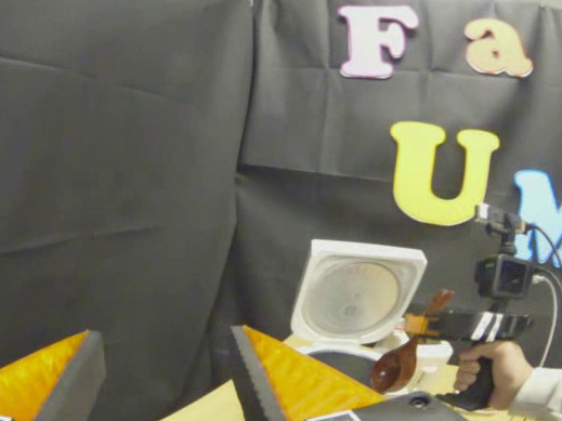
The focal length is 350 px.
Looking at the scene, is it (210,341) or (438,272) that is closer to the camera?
(438,272)

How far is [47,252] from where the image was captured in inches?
24.06

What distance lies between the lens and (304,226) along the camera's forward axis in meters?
1.21

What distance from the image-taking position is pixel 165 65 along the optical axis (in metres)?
0.88

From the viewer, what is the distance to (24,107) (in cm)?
51.0

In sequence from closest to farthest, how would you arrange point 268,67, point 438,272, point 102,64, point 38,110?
1. point 38,110
2. point 102,64
3. point 438,272
4. point 268,67

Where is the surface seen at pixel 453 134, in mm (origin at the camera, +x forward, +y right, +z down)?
(1045, 604, -261)

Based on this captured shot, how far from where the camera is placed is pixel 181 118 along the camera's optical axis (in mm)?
969

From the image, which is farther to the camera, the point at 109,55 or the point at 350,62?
the point at 350,62

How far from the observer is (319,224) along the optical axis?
1.20m

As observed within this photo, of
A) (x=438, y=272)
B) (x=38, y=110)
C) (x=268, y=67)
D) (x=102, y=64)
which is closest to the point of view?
(x=38, y=110)

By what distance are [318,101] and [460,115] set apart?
0.54 m

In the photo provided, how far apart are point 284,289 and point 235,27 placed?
1.16m

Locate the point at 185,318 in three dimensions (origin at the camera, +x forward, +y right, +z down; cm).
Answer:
(110.0, -30.2, 42.6)

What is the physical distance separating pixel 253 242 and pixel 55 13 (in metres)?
1.04

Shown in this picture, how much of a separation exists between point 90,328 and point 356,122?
1.11 metres

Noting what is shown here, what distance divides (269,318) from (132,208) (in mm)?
707

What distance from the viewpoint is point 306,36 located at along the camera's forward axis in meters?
1.26

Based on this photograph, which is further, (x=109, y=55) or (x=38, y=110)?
(x=109, y=55)

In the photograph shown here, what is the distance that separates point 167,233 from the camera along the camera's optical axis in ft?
3.20

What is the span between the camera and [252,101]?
1.30 m

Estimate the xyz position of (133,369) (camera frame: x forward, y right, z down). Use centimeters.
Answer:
(91.2, -41.5, 58.3)

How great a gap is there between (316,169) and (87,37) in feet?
2.84
